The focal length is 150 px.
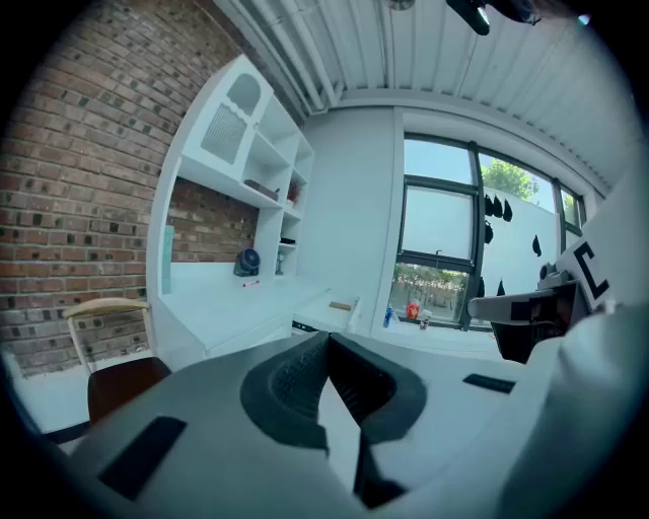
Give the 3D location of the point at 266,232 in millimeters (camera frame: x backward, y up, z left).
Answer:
(-1049, 184, 432)

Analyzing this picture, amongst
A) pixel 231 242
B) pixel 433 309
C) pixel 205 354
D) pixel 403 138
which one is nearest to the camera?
pixel 205 354

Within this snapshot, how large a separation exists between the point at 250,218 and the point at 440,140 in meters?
2.248

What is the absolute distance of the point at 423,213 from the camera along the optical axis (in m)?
1.380

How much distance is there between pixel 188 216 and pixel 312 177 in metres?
1.103

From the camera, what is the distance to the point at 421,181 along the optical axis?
1.361m

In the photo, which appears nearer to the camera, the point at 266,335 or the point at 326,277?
the point at 266,335

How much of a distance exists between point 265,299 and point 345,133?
66.94 inches

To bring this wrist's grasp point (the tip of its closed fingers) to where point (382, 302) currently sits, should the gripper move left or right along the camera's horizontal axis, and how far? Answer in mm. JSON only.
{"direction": "right", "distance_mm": 469}

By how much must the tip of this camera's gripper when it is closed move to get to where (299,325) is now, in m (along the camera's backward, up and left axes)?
(-0.523, -0.245, 0.125)

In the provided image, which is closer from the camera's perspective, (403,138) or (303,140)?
(303,140)

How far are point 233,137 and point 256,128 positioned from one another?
154 millimetres

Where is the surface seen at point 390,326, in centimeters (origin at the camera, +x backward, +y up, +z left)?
(-129.4, -64.3, -60.1)

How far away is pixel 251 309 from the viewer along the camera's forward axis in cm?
50.5

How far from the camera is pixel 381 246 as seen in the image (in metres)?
1.242

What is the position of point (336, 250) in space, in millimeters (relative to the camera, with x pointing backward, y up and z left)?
(-1322, 63, -85)

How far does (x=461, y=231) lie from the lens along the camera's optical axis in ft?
4.116

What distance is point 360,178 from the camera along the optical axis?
4.198 ft

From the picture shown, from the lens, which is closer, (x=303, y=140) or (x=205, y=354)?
(x=205, y=354)

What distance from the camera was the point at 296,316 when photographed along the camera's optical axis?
0.638 meters

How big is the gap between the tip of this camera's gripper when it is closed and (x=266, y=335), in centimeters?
44.9

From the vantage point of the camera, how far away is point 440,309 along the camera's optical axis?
1.362m

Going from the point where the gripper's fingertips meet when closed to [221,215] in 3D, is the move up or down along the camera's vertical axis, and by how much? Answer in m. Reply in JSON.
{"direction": "up", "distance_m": 0.334}

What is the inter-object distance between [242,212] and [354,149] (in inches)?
46.36

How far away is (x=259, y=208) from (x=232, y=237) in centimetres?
34.7

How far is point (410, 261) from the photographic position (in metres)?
1.399

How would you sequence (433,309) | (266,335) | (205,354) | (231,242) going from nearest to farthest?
1. (205,354)
2. (266,335)
3. (231,242)
4. (433,309)
